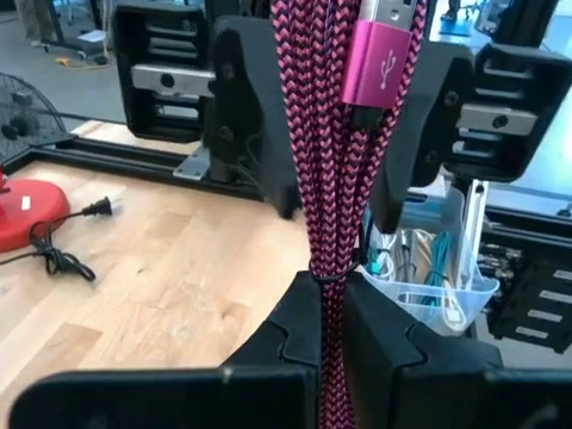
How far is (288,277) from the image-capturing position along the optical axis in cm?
49.2

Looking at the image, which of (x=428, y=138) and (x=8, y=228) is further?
(x=8, y=228)

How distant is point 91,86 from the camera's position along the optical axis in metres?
3.517

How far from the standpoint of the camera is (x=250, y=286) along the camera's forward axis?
0.476 m

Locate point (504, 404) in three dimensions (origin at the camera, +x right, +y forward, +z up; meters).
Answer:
(0.021, 0.036, -0.018)

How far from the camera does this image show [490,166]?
18.5cm

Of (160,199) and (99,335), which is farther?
(160,199)

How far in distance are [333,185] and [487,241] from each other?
542 mm

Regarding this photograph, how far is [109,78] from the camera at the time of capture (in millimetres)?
3730

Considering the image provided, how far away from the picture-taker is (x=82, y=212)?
56.3 cm

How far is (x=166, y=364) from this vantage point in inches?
15.21

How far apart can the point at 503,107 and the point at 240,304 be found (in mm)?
358

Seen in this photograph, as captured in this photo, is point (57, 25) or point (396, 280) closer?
point (396, 280)

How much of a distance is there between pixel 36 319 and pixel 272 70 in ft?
1.412

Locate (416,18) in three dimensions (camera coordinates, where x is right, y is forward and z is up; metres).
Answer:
(0.029, 0.084, 0.043)

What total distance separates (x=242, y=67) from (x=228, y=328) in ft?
1.106

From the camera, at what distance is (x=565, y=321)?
1.897 feet

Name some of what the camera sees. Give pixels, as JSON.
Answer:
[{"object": "bundled cable", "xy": [323, 143]}]
